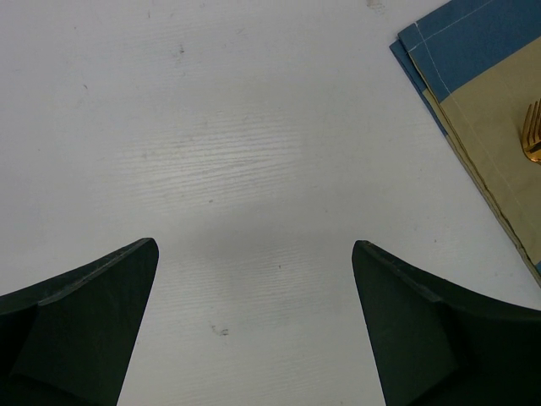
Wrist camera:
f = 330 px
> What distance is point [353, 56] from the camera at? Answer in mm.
319
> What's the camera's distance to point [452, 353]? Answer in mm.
70
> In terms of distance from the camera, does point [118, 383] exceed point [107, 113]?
nope
